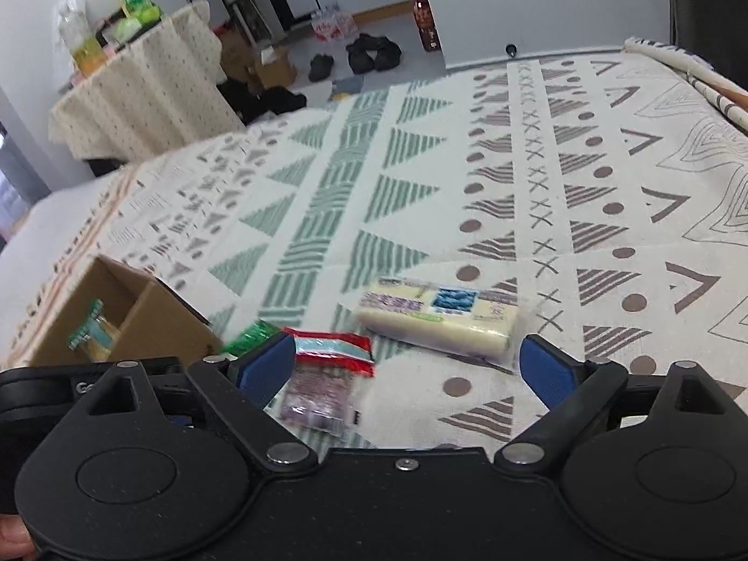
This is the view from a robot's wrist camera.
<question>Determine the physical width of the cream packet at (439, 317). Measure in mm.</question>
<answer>Around 43mm</answer>
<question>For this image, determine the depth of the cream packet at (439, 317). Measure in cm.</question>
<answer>Around 24.8cm</answer>
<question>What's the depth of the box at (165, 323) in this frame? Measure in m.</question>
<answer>Around 0.254m</answer>
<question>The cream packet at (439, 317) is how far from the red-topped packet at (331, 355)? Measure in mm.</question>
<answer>Around 76mm</answer>
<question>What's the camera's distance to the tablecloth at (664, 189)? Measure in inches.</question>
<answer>Around 11.0in</answer>
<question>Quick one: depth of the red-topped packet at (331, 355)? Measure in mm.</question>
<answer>Around 257mm</answer>
